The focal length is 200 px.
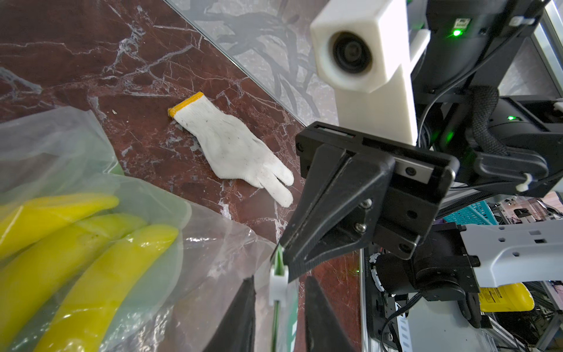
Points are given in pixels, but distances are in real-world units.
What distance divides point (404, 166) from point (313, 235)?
0.07 metres

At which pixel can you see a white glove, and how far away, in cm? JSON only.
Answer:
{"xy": [237, 152], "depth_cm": 29.1}

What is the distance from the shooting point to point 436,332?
16.28 inches

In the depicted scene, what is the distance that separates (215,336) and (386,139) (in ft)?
0.42

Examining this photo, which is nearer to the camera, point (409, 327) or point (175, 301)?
point (175, 301)

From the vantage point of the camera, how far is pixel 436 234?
293mm

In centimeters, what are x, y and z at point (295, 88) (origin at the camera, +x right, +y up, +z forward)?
(3.9, 20.7, 50.7)

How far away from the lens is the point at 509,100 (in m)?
0.18

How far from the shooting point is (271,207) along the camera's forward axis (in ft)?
0.99

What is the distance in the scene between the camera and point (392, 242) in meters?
0.14

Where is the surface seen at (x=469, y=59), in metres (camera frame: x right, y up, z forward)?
(0.126, 0.072, 0.131)

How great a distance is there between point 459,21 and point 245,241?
26.3 cm

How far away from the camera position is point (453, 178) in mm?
105

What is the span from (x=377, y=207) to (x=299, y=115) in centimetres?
45.9

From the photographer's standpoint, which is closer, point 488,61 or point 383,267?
point 488,61

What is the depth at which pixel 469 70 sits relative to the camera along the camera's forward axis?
5.27 inches

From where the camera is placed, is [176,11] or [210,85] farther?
[176,11]

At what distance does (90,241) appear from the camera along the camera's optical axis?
141 mm

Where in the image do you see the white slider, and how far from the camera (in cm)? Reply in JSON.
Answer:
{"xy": [279, 283], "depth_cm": 9.4}
